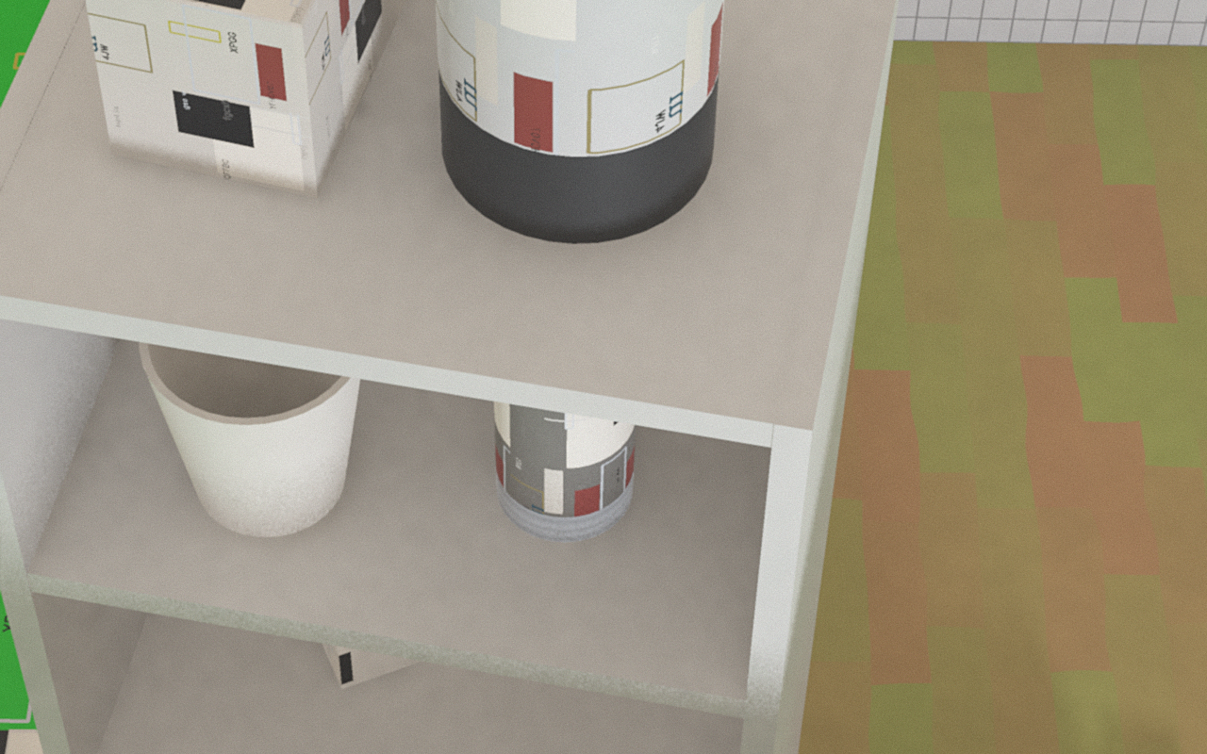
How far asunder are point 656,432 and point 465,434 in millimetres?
70

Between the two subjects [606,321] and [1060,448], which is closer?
[606,321]

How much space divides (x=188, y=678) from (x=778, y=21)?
1.259ft

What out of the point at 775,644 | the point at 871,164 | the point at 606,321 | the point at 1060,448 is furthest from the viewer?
the point at 1060,448

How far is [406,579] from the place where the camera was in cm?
99.8

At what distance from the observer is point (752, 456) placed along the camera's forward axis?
103.4cm

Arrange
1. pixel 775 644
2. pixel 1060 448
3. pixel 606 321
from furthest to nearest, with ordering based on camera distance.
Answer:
1. pixel 1060 448
2. pixel 775 644
3. pixel 606 321

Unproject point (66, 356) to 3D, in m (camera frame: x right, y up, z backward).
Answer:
(-0.189, 0.007, -1.002)

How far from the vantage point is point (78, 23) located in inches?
37.44

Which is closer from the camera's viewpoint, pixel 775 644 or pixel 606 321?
pixel 606 321

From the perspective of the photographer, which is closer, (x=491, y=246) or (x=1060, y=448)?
(x=491, y=246)

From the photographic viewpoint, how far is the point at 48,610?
1.031m

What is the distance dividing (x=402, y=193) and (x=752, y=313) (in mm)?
120

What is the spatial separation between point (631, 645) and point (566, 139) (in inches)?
8.19

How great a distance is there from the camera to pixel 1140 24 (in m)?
1.828

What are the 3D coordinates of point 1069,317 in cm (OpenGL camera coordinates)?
(27.7, 3.6, -169.6)

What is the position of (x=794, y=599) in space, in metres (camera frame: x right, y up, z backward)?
(0.063, -0.074, -0.942)

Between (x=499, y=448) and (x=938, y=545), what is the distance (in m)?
0.643

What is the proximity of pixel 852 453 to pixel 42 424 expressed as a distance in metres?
0.726

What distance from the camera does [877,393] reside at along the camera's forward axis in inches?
65.26

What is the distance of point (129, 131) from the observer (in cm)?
90.2

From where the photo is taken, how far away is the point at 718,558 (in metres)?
1.006

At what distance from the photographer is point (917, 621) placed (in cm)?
155.8
